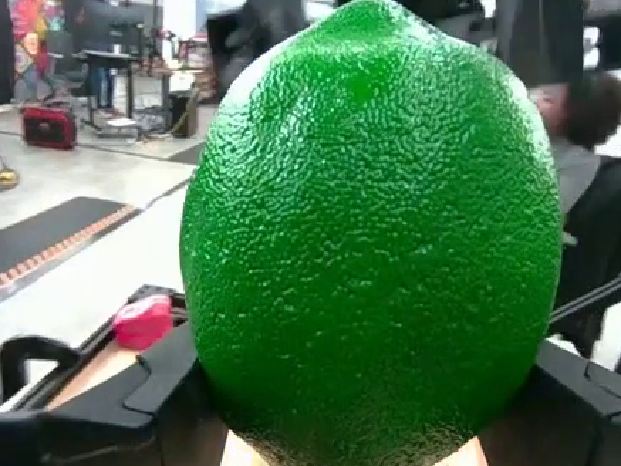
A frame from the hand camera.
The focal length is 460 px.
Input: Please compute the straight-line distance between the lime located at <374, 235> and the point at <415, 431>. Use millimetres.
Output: 31 mm
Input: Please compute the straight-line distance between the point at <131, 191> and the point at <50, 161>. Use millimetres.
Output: 1076 mm
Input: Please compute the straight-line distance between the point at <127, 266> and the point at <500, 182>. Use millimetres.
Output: 2813 mm
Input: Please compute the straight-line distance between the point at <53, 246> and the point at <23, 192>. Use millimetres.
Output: 1035 mm
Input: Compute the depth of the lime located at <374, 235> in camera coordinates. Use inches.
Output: 2.5 in
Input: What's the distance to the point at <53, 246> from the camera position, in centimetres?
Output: 274.2 cm
